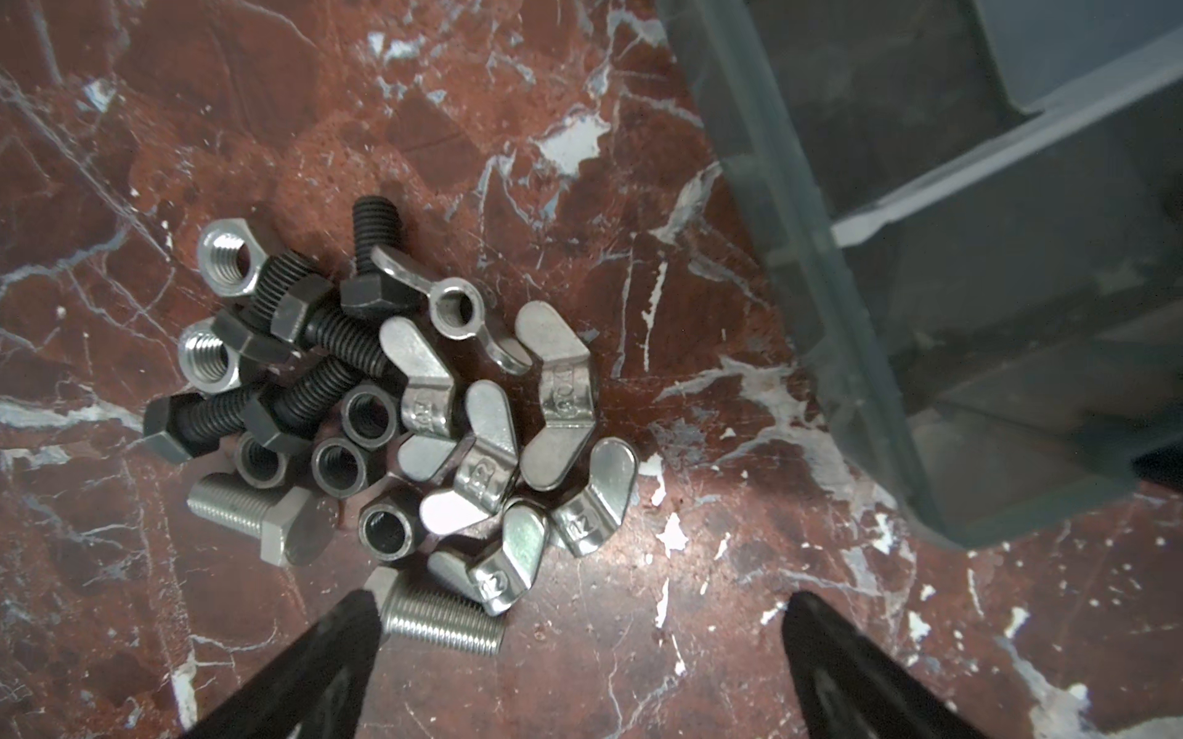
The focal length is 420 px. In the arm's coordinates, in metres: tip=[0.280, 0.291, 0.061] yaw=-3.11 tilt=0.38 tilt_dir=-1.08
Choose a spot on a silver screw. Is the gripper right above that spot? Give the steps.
Silver screw: at (425, 614)
Spot straight below the gripper: (591, 531)
Offset right in the image: about -0.059 m
Offset up in the image: about -0.034 m
Image right, in the arm's axes = (cos(yaw), sin(yaw)) = (cos(-3.11), sin(-3.11)) = (-1.000, -0.032)
Image up, in the arm's axes = (-sin(yaw), cos(yaw)) = (0.032, -1.000)
Move = offset right * image right + offset up * image up = -0.059 * (-1.000, -0.032) + (-0.034) * (0.032, -1.000) = (0.058, 0.036) m
Goal = tip + move = (0.280, 0.291) + (0.058, 0.036) = (0.338, 0.327) m
Distance to move = sqrt(0.058^2 + 0.036^2) = 0.068 m
Lined up (within 0.02 m)? 0.068 >= 0.02, so no
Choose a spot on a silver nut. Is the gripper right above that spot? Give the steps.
Silver nut: at (236, 244)
Spot straight below the gripper: (591, 531)
Offset right in the image: about -0.126 m
Offset up in the image: about 0.085 m
Image right, in the arm's axes = (cos(yaw), sin(yaw)) = (cos(-3.11), sin(-3.11)) = (-1.000, -0.032)
Image up, in the arm's axes = (-sin(yaw), cos(yaw)) = (0.032, -1.000)
Move = offset right * image right + offset up * image up = -0.126 * (-1.000, -0.032) + 0.085 * (0.032, -1.000) = (0.129, -0.081) m
Goal = tip + move = (0.280, 0.291) + (0.129, -0.081) = (0.409, 0.210) m
Distance to move = sqrt(0.129^2 + (-0.081)^2) = 0.152 m
Lined up (within 0.02 m)? 0.152 >= 0.02, so no
